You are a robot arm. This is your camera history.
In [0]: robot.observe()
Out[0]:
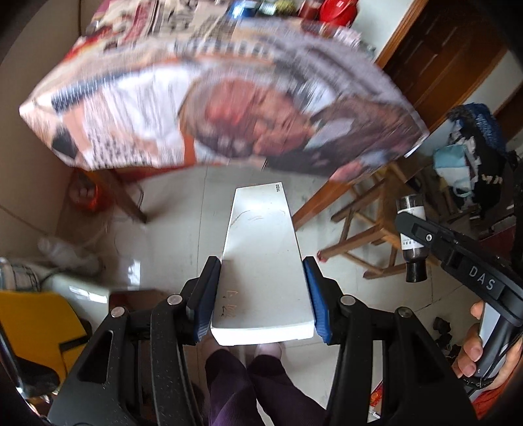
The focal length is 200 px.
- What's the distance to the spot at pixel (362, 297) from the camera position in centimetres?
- 87.1 centimeters.
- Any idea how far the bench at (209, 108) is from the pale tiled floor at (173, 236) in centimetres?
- 67.1 centimeters.
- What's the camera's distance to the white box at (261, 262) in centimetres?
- 11.2 centimeters.
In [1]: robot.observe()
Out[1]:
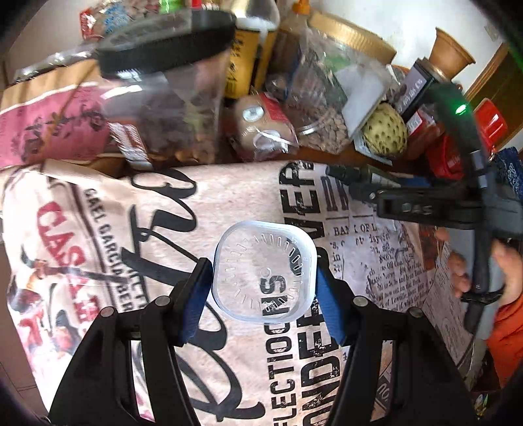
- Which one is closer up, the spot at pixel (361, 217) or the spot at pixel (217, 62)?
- The spot at pixel (217, 62).
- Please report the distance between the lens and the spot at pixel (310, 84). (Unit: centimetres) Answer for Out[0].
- 21.2 centimeters.
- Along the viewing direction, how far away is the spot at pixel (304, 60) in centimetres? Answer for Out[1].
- 13.7 centimeters.
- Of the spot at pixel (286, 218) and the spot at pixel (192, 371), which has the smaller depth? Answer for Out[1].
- The spot at pixel (192, 371).
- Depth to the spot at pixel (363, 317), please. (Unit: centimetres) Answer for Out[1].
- 6.2 centimeters.
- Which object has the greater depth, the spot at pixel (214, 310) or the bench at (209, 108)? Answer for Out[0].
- The bench at (209, 108).
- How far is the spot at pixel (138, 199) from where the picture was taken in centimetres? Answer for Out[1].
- 14.9 centimeters.
